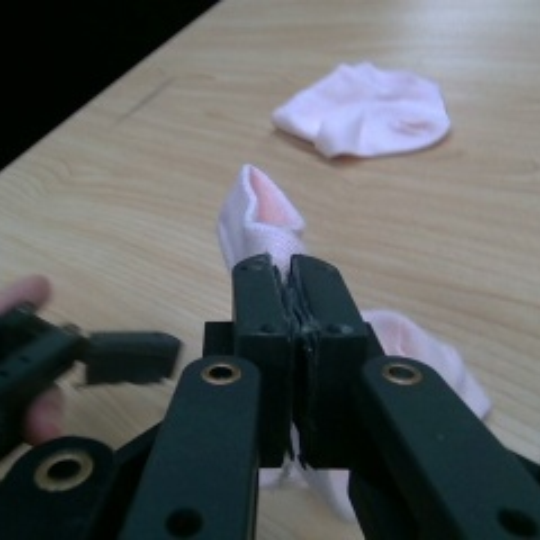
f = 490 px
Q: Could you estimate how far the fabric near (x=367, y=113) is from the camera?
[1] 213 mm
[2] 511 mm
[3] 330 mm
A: 3
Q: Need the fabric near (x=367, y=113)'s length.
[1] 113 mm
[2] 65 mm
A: 1
